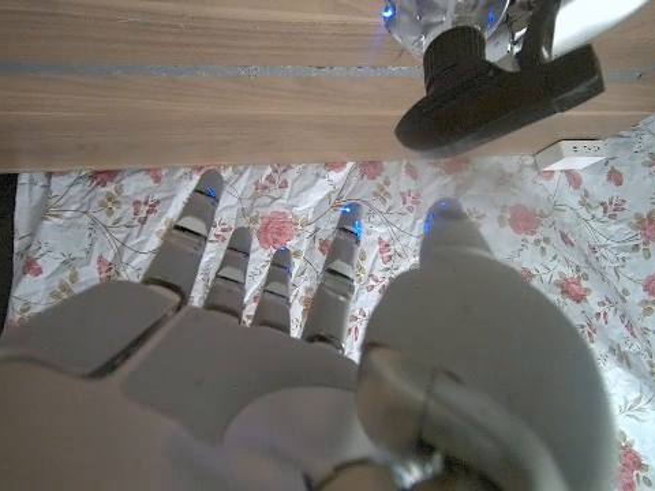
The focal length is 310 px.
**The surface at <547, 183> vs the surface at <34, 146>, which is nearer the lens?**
The surface at <34, 146>

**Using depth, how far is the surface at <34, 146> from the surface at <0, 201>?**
182 mm

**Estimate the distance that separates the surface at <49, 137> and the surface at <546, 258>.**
989 mm

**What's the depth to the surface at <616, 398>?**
691 mm

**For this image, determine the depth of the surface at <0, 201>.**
549 mm

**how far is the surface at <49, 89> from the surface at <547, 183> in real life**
1055 mm

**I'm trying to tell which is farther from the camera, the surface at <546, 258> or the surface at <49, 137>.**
The surface at <546, 258>

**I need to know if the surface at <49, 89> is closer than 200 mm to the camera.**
No

